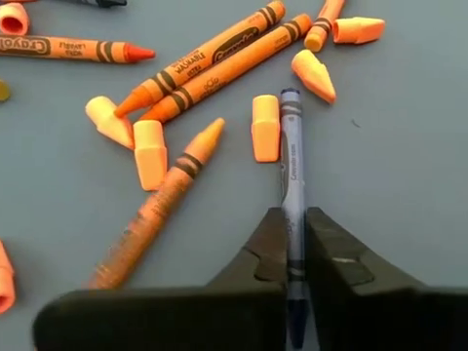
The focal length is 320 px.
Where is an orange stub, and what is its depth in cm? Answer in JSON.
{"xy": [149, 151], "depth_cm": 11.3}
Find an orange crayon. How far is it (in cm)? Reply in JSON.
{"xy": [202, 87], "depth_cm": 12.8}
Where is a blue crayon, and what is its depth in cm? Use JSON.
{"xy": [292, 181], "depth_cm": 11.2}
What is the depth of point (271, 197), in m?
0.12
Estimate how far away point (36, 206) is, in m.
0.11
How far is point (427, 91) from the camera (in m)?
0.14
